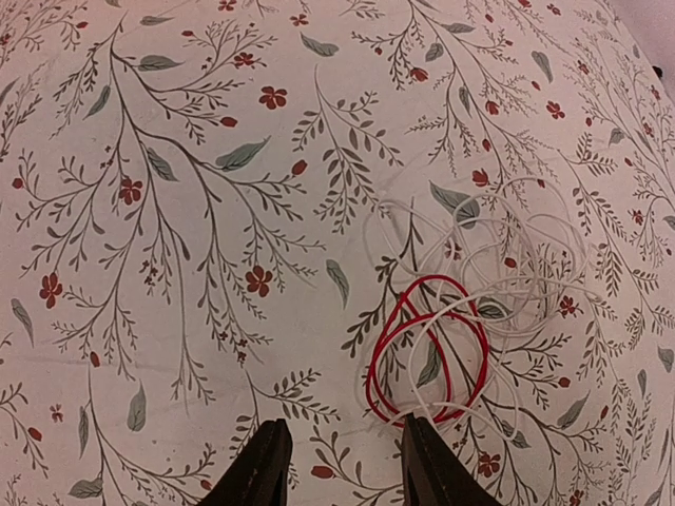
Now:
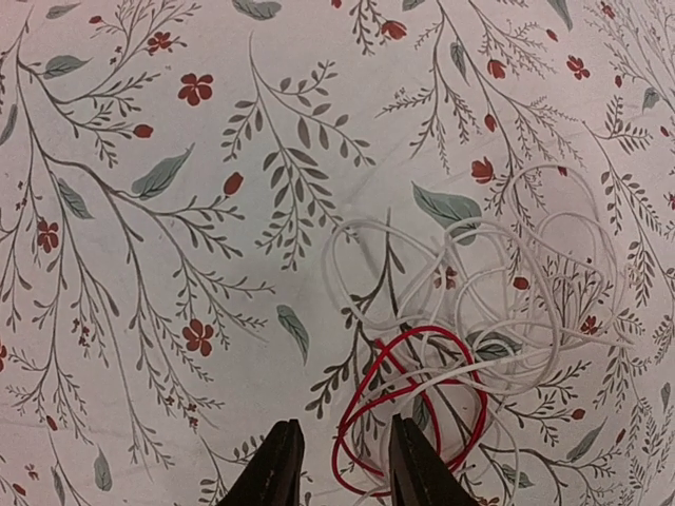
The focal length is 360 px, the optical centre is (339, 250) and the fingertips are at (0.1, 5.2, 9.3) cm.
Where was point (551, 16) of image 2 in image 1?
[536, 71]
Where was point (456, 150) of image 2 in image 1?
[461, 161]
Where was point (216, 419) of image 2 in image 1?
[263, 354]
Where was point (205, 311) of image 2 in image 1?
[267, 260]
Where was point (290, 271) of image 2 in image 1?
[338, 234]
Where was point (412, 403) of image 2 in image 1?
[427, 350]
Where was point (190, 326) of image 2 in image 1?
[253, 271]
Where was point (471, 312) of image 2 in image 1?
[473, 280]
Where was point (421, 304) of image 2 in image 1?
[435, 269]
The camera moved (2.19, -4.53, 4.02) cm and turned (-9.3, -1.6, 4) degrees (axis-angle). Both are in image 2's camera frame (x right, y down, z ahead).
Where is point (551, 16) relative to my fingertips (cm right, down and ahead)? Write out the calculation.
In image 1: (536, 71)
Lens distortion: too large to triangulate
Depth by eye ≈ 15.4 cm
Right of the camera ≈ 12.4 cm
Down from the camera ≈ -13.7 cm
From the fingertips = (right, down, depth) - fingertips = (12.4, -13.7, 15.4) - (0.1, 5.2, 9.3) = (12.3, -18.9, 6.1) cm
Is that point where the fingertips would close? no
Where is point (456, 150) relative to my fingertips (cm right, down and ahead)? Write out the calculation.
In image 1: (461, 161)
Lens distortion: small
Without the rotation = (461, 161) rotated by (9.3, 1.6, -4) degrees = (471, 85)
Shift in y = 85 - 150 = -65 px
Pixels from centre = 85 - 250 = -165 px
Depth = (focal length · move down - pixels from centre · move ahead) / shift = (360 · (-4.53) - (-165) · 4.02) / (-65) = (-1630.8 - (-663.3)) / (-65) = -967.5 / (-65) = 14.9 cm
Right of the camera ≈ 5.2 cm
Down from the camera ≈ -4.4 cm
From the fingertips = (right, down, depth) - fingertips = (5.2, -4.4, 14.9) - (0.1, 5.2, 9.3) = (5.1, -9.6, 5.6) cm
Is that point where the fingertips would close? no
